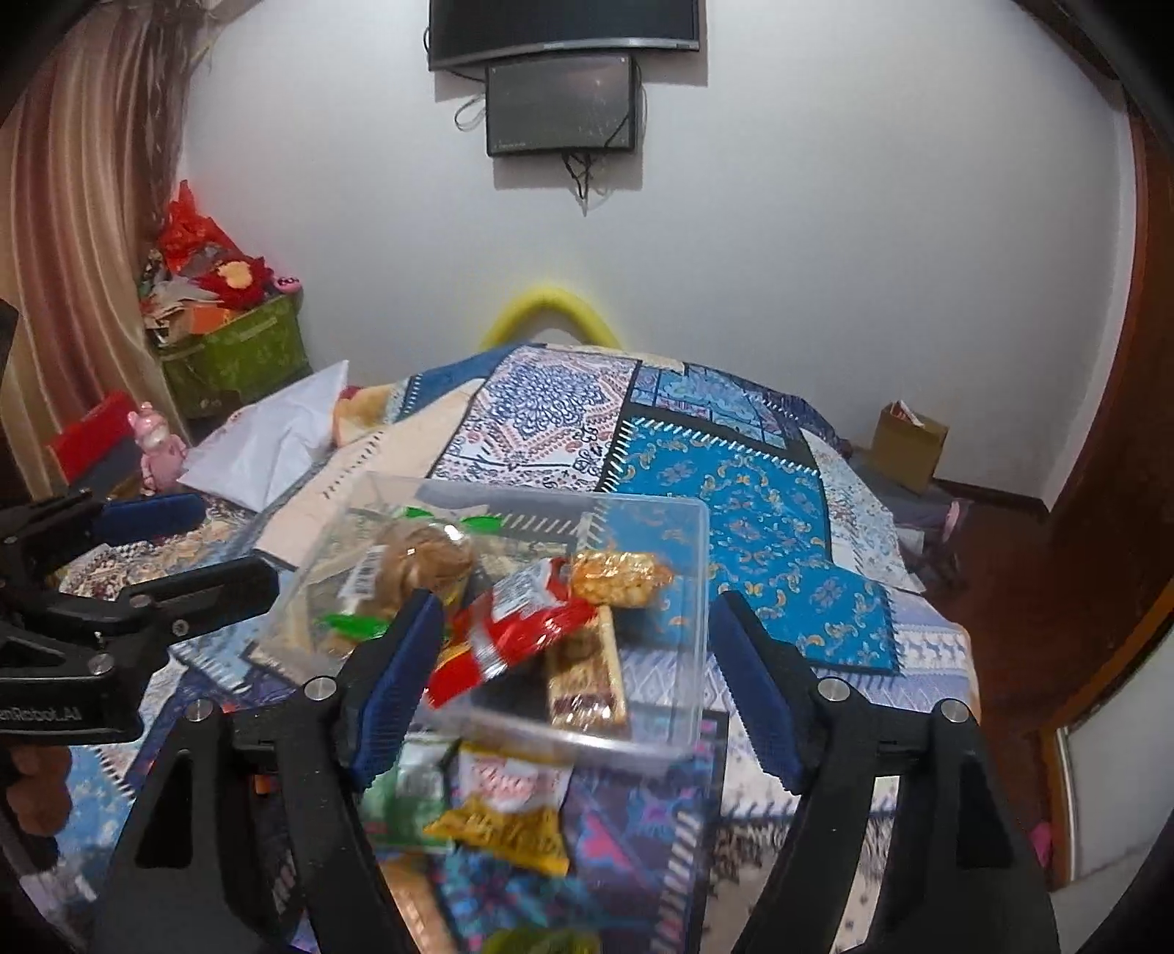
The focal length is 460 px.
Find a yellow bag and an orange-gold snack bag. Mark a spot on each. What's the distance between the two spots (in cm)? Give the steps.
Yellow bag: at (507, 815), depth ≈ 17.6 cm
Orange-gold snack bag: at (621, 579), depth ≈ 24.8 cm
Gap in the image plane ≈ 12.3 cm
Depth gap = 24.8 - 17.6 = 7.2 cm
Total distance = √(gap in the image plane² + depth gap²) = √(12.3² + 7.2²) = 14.3 cm
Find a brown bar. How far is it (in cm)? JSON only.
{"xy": [587, 674], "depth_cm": 21.7}
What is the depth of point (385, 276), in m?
1.30
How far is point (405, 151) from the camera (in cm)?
102.9
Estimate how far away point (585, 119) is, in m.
0.86
